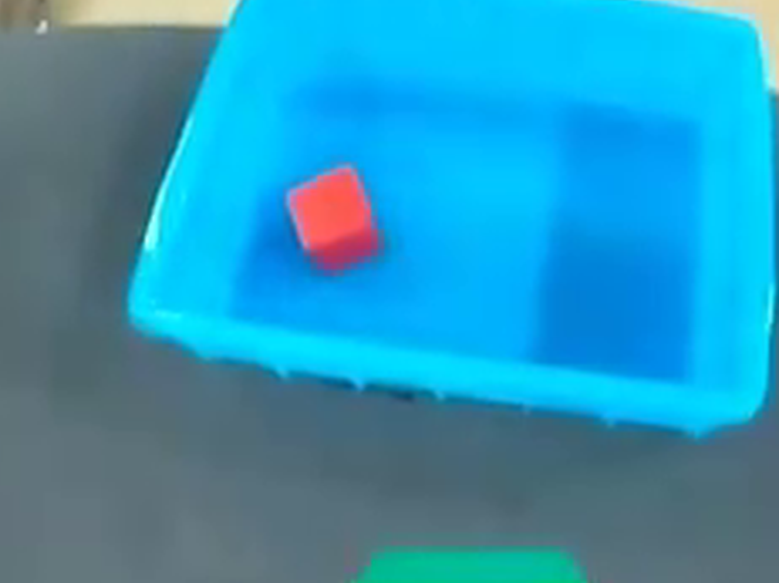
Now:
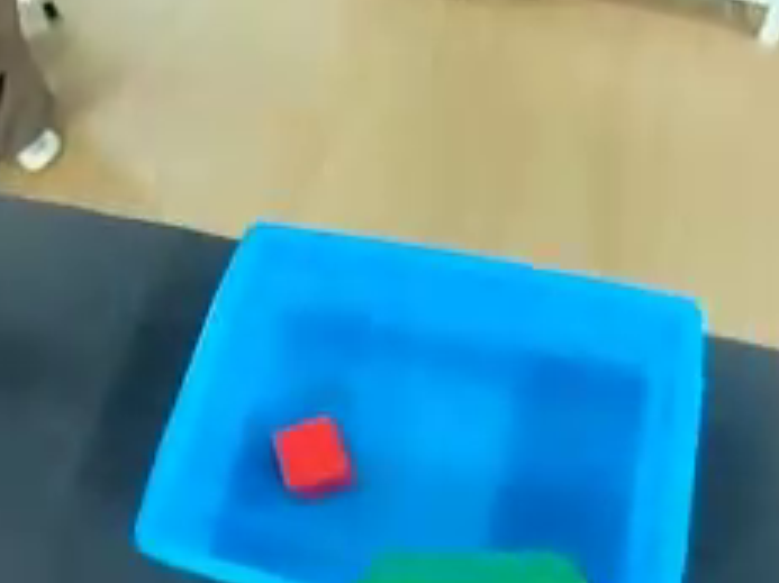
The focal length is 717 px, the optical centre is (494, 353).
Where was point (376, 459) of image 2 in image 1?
[405, 223]
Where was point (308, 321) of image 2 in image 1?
[321, 88]
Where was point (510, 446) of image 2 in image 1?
[555, 200]
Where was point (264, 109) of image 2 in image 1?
out of view
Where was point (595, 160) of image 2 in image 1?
hidden
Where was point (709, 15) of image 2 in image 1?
out of view
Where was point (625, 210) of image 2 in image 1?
hidden
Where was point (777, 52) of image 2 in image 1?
out of view
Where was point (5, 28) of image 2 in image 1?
out of view
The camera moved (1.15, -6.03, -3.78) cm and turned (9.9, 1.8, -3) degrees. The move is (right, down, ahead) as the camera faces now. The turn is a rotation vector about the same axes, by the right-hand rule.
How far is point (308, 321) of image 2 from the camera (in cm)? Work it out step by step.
In image 1: (321, 88)
Lens distortion: too large to triangulate
Depth by eye ≈ 38.4 cm
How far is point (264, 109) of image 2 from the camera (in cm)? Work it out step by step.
In image 1: out of view, so can't triangulate
Depth by eye ≈ 143.3 cm
